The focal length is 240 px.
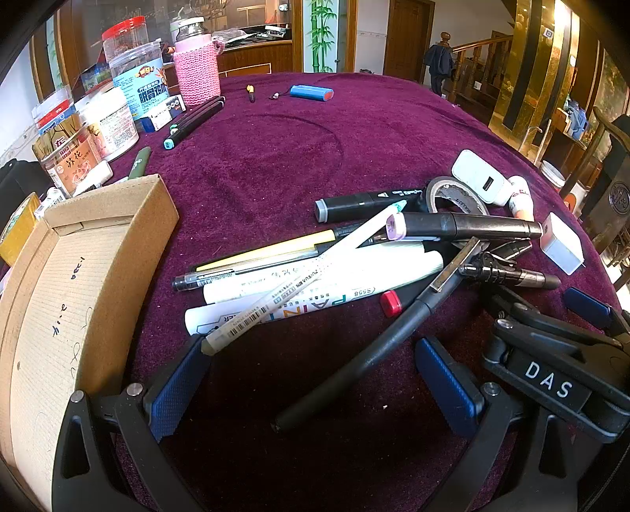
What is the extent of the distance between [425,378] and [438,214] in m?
0.081

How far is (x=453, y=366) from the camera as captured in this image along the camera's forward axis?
7.7 cm

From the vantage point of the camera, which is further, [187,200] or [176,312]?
[187,200]

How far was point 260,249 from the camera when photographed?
0.135 metres

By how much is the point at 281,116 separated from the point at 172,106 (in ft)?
0.681

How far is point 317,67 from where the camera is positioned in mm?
963

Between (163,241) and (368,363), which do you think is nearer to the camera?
(368,363)

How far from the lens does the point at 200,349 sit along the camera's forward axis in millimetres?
94

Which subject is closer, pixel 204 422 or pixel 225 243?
pixel 204 422

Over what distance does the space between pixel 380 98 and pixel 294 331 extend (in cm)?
42.2

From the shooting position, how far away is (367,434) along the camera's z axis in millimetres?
87

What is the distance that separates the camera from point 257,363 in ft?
0.352

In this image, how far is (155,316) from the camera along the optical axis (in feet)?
0.386

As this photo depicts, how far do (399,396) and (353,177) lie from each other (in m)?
0.165

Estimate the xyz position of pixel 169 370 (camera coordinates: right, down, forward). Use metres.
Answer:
(-0.055, 0.040, 0.074)

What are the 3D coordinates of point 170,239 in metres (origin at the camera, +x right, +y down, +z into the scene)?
(-0.103, -0.018, 0.152)

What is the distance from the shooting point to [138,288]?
0.111m

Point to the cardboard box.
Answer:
(79, 283)

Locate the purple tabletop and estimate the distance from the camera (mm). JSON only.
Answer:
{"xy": [276, 150], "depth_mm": 218}
